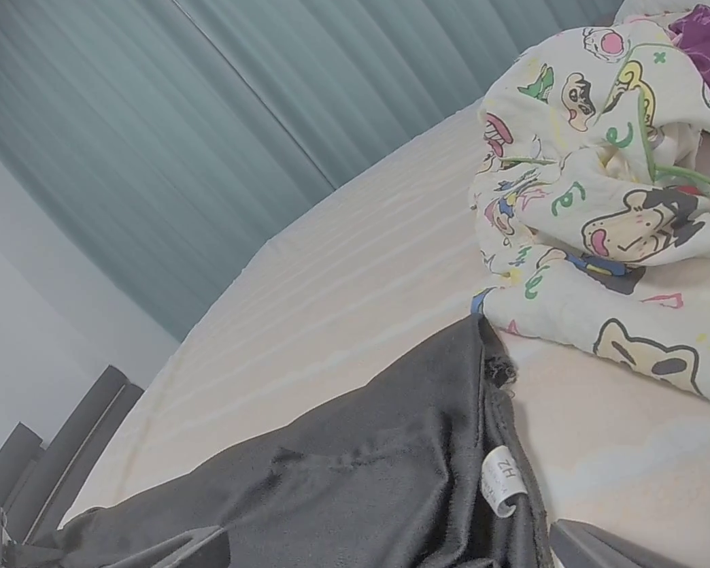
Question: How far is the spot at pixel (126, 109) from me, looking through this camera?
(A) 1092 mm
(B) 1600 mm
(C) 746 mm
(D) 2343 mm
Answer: (B)

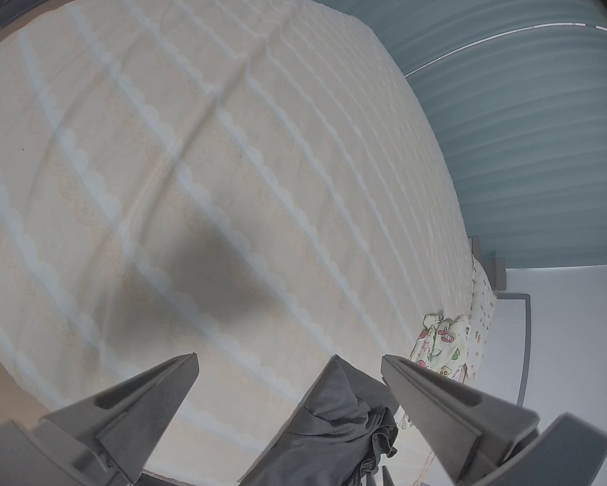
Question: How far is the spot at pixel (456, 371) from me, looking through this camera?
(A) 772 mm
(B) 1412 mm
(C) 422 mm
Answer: (C)

